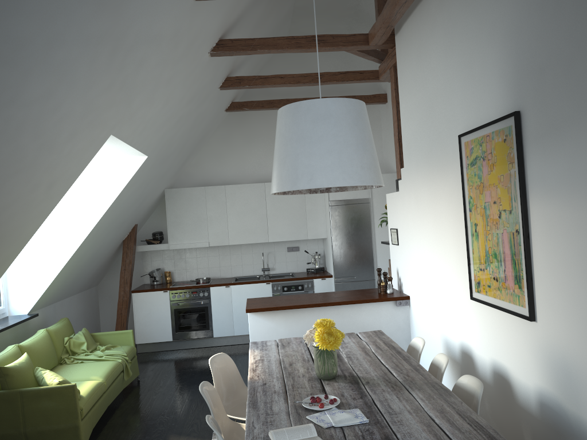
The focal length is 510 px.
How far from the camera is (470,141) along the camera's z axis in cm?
344

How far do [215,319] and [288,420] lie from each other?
497cm

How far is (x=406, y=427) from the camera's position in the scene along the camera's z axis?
2.38 meters

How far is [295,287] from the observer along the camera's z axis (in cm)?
745

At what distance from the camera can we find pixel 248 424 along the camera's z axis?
253cm

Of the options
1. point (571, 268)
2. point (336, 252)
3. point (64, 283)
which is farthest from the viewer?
point (336, 252)

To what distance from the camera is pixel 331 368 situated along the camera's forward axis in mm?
3112

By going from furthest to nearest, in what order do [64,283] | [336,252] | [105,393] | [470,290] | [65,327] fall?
[336,252], [64,283], [65,327], [105,393], [470,290]

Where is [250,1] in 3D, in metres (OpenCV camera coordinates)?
(-0.44, -2.22, 5.16)

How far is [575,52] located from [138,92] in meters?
3.10

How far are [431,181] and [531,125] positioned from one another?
1599mm

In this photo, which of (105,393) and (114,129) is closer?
(114,129)

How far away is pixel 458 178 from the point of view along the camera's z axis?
149 inches

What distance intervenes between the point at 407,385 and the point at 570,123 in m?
1.65

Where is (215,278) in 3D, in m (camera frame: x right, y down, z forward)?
(-1.25, 0.94, 8.12)

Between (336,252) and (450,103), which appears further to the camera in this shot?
(336,252)

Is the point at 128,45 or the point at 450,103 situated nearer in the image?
the point at 128,45

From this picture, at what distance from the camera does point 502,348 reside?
326cm

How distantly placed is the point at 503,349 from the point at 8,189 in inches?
131

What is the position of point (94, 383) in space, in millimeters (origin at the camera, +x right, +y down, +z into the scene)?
(-1784, 1470, 4565)

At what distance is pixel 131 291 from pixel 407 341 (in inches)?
160

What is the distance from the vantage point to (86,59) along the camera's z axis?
3.01 metres

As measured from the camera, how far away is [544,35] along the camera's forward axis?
257 centimetres
